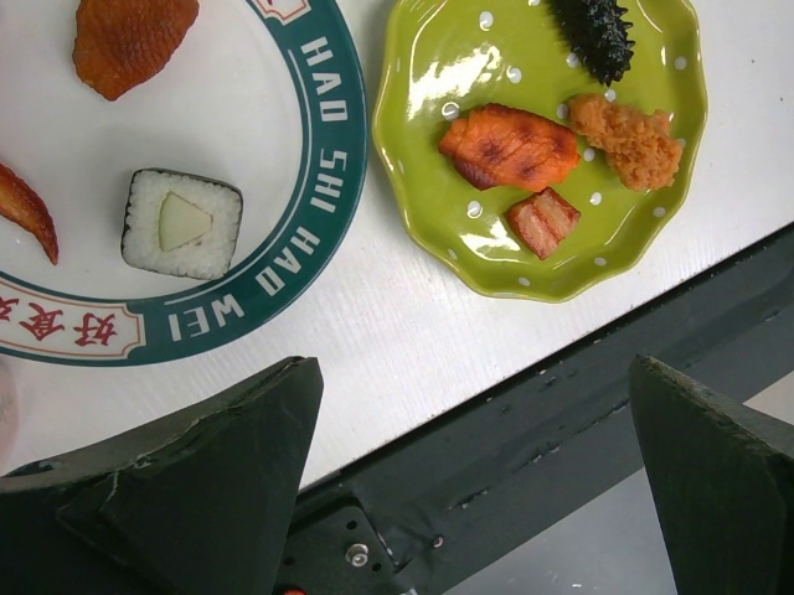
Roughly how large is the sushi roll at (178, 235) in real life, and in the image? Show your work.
True size: about 4.1 cm
Opposite edges: (171, 275), (190, 175)
Size in pixels = sqrt((190 - 171)^2 + (275 - 175)^2) = 102 px
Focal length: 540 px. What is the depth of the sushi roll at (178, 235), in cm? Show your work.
Distance from the camera = focal length * true size / size in pixels = 540 * 4.1 / 102 = 21.7 cm
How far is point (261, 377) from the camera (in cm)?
12.2
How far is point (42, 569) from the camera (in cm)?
5.7
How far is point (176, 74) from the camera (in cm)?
21.8
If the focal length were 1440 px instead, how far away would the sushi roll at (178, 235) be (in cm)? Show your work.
Distance from the camera = focal length * true size / size in pixels = 1440 * 4.1 / 102 = 57.9 cm
